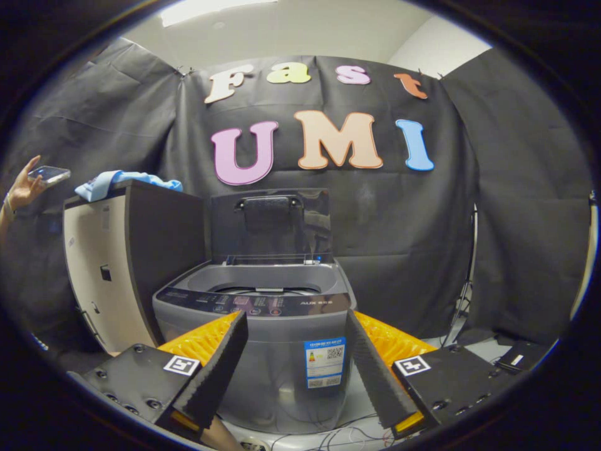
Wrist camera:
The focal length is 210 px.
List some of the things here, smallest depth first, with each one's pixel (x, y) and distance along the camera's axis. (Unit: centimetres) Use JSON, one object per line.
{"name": "gray washing machine", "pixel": [272, 260], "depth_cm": 56.3}
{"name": "colorful letter", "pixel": [356, 133], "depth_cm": 69.6}
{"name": "colorful letter", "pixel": [418, 160], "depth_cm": 71.0}
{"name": "black curtain", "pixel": [402, 237], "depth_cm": 73.5}
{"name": "colorful letter", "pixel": [227, 170], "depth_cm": 75.7}

